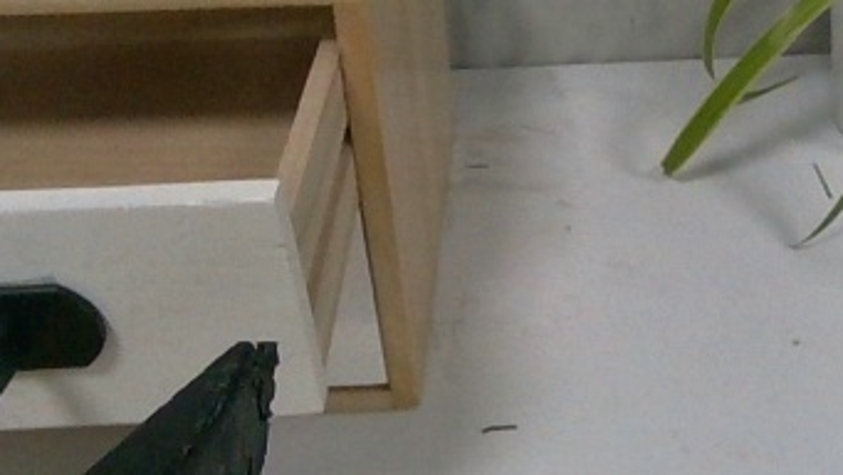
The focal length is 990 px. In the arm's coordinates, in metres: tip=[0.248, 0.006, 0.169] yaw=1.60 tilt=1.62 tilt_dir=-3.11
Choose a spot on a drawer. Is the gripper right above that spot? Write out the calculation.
Drawer: at (33, 256)
Where the gripper would land: below the picture
Error right in the picture ≈ -0.144 m
Error up in the picture ≈ 0.129 m
Picture right, in the arm's axes = (cos(yaw), sin(yaw)) = (cos(1.60), sin(1.60)) = (-0.029, 1.000)
Picture up, in the arm's axes = (-sin(yaw), cos(yaw)) = (-1.000, -0.029)
Move = error right · picture right + error up · picture up = -0.144 · (-0.029, 1.000) + 0.129 · (-1.000, -0.029) = (-0.125, -0.148) m
New position = tip + move = (0.248, 0.006) + (-0.125, -0.148) = (0.123, -0.142) m
Distance to move = √((-0.125)² + (-0.148)²) = 0.194 m
Lined up (within 0.02 m)? 0.194 ≥ 0.02, so no
